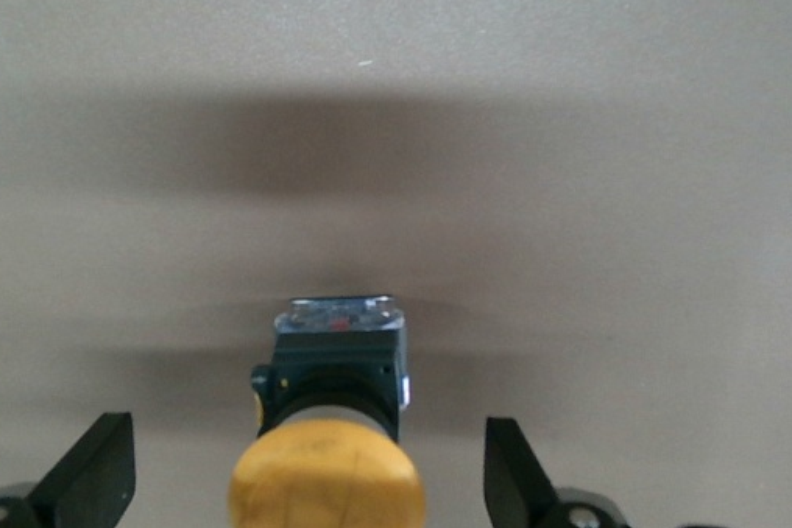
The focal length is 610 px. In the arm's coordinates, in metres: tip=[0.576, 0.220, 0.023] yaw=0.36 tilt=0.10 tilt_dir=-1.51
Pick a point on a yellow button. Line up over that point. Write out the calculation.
Yellow button: pixel (328, 508)
Spot straight below the gripper: (315, 433)
Gap right in the image: about 0.006 m
Gap up in the image: about 0.017 m, after correcting for the viewing angle (in raw pixels, the point is below the landing spot)
Image right, in the arm's axes = (cos(yaw), sin(yaw)) = (cos(0.36), sin(0.36)) = (0.936, 0.352)
Image up, in the arm's axes = (-sin(yaw), cos(yaw)) = (-0.352, 0.936)
Move = gap right * image right + gap up * image up = 0.006 * (0.936, 0.352) + 0.017 * (-0.352, 0.936) = (0.000, 0.018) m
New position = tip + move = (0.576, 0.220) + (0.000, 0.018) = (0.576, 0.238) m
Length of the move = sqrt(0.000^2 + 0.018^2) = 0.018 m
Lined up before the move (within 0.02 m)? 0.018 < 0.02, so yes
